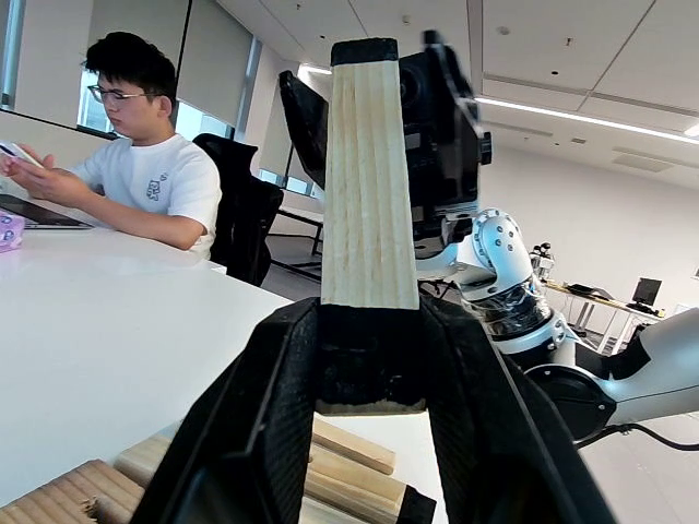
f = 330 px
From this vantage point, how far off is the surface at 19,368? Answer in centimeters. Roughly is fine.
33 cm
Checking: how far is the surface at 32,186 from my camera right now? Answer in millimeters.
830 mm
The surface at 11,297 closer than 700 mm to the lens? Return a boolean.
True
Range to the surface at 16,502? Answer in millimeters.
190 mm
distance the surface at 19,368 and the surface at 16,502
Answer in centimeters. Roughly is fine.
20 cm
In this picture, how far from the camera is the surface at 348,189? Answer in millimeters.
106 mm
